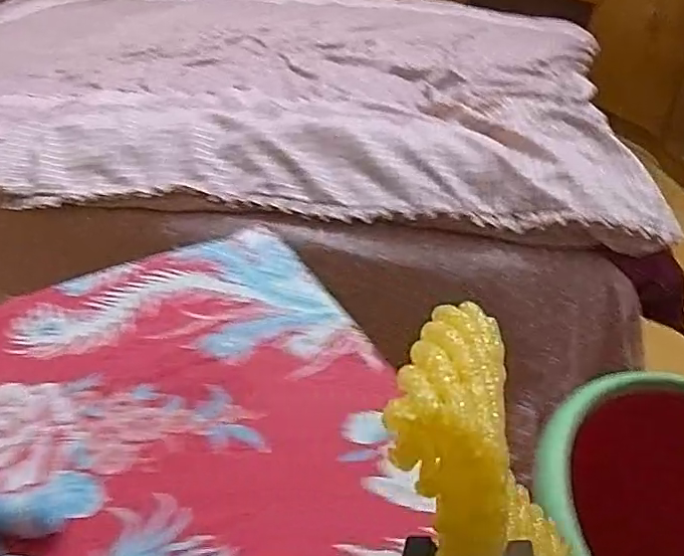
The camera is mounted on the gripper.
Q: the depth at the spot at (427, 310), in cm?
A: About 71.0 centimetres.
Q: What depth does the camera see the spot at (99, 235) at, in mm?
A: About 785 millimetres.
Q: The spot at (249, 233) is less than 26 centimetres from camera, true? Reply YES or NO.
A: NO.
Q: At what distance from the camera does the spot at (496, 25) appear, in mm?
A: About 1745 millimetres.
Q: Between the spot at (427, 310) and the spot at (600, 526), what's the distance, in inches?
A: About 13.2 inches.
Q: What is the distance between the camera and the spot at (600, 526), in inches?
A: About 17.1 inches.
